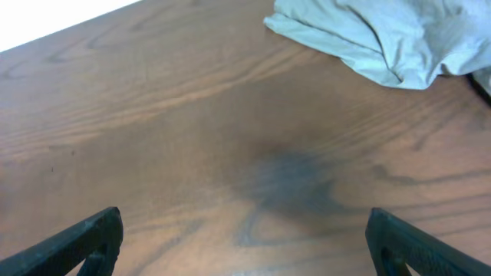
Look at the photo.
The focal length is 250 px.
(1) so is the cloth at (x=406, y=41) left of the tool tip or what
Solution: nope
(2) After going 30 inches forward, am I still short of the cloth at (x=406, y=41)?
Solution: nope
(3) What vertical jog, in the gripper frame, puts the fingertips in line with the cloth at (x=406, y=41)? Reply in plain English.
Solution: You need 2 inches up.
